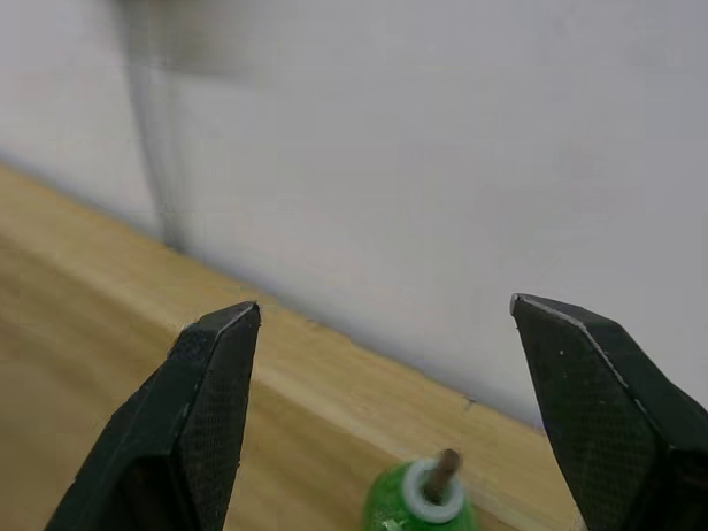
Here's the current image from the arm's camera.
Of point (x=641, y=414) and point (x=297, y=472), which has the smaller depth?
Point (x=641, y=414)

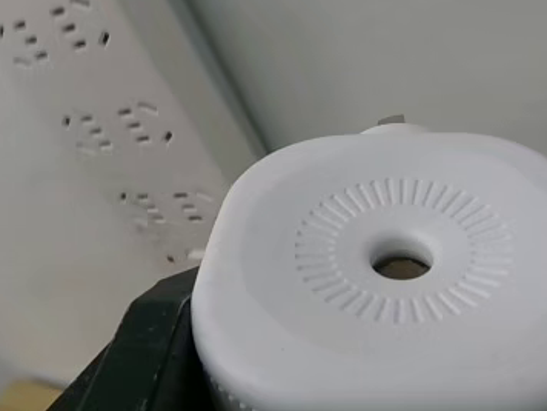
Of the heater located at (x=404, y=311) and point (x=389, y=39), which has the smaller depth?
The heater located at (x=404, y=311)

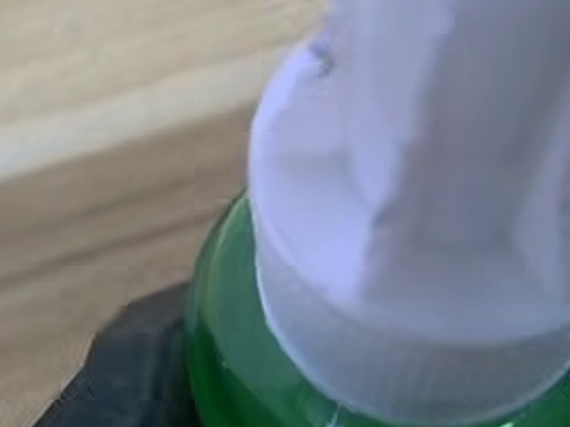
Of point (x=233, y=340) and point (x=5, y=289), which has the smaller depth?
Point (x=233, y=340)

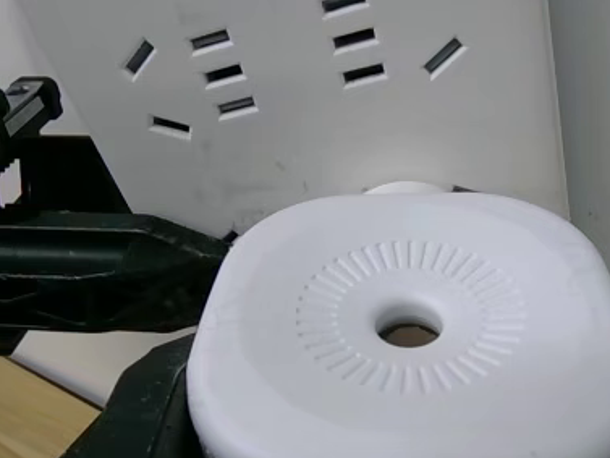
Of point (x=199, y=156) and point (x=327, y=432), which has the smaller depth?
Point (x=327, y=432)

